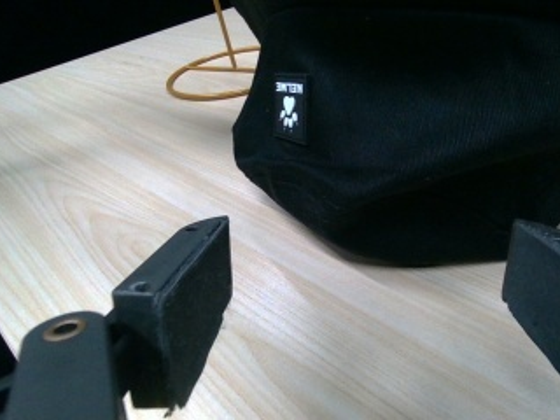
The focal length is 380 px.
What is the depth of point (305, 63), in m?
0.165
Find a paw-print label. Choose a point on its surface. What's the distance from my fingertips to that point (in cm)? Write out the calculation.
Where the fingertips would meet: pixel (360, 231), depth: about 11.2 cm
Paw-print label: pixel (291, 84), depth: about 17.2 cm
Forward = object depth - fingertip depth = 17.2 - 11.2 = 6.0 cm
Right of the fingertips: about -2.6 cm
Down from the fingertips: about -6.3 cm
Straight-line distance = sqrt(forward^2 + right^2 + down^2) = sqrt(6.0^2 + (-2.6)^2 + (-6.3)^2) = 9.1 cm
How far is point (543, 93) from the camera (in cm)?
12.7
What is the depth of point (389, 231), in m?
0.169
